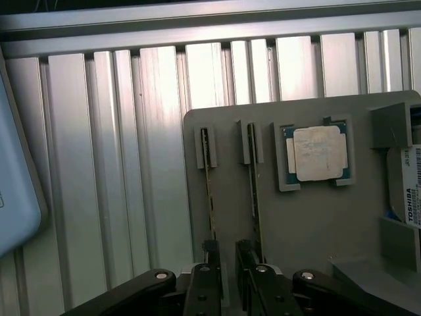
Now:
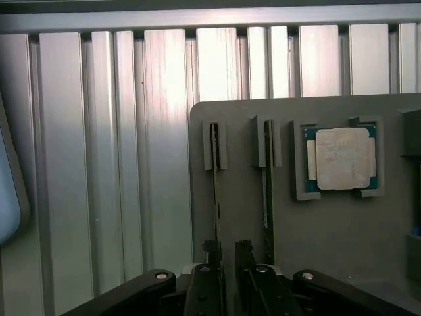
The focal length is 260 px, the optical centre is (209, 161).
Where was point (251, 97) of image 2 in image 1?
[236, 102]
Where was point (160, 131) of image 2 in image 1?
[158, 136]
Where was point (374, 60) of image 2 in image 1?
[344, 65]
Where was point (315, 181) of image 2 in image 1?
[295, 174]
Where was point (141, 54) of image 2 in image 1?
[138, 70]
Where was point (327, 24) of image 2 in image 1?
[300, 35]
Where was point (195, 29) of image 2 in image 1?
[184, 45]
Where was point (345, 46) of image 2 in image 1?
[317, 53]
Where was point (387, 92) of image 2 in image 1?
[356, 92]
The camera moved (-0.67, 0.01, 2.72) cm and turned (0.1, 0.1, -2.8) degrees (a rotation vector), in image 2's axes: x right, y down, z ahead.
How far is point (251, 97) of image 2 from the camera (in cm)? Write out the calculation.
Match in image 1: (236, 102)
Lens distortion: small
Without the rotation = (236, 102) rotated by (-0.1, -0.1, 2.8) degrees = (238, 104)
Disparity in x = 238 - 251 = -13 px
Pixels from centre = 238 - 209 = 29 px
Depth = (focal length * move right - pixels from centre * move ahead) / disparity = (260 * (-0.67) - 29 * 2.72) / (-13) = (-174.2 - 78.88) / (-13) = -253.08 / (-13) = 19.5 cm
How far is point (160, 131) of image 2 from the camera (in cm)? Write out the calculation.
Match in image 1: (158, 136)
Lens distortion: small
Without the rotation = (158, 136) rotated by (-0.1, -0.1, 2.8) degrees = (159, 134)
Disparity in y = 134 - 131 = 3 px, too small to triangulate
Estimated depth: about 20.0 cm
